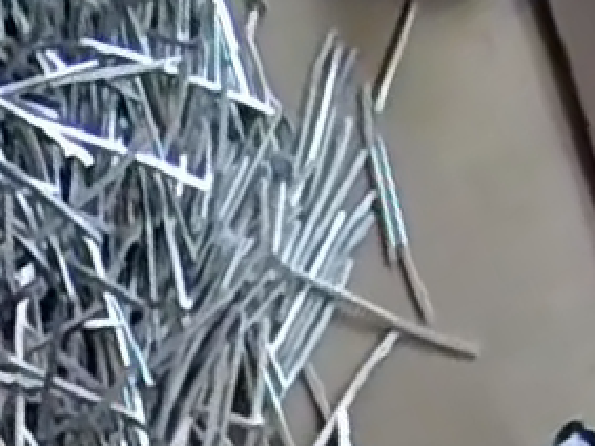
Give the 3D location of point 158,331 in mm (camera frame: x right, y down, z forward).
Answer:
(-64, 50, 596)

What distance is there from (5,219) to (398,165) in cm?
20.5

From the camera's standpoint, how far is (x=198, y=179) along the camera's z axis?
631mm

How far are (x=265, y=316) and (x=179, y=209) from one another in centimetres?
6.6

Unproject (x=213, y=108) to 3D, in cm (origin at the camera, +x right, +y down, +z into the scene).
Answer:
(-4.3, -5.9, 65.8)

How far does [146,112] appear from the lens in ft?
2.123

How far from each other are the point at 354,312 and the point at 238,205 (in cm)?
7.7

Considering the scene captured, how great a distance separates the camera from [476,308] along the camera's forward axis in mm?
630

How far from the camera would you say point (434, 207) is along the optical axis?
0.659 meters

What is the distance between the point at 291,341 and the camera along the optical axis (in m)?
0.615

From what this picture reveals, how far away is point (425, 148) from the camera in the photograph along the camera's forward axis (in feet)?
2.206

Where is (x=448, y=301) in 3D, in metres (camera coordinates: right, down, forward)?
(0.072, 0.038, 0.630)

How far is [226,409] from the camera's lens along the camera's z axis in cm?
59.0

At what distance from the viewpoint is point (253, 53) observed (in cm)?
68.9

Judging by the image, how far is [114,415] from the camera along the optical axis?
57.3cm

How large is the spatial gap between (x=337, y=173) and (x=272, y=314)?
0.088 m

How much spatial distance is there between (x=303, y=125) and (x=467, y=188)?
0.294 feet

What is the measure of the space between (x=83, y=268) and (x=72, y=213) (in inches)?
1.22
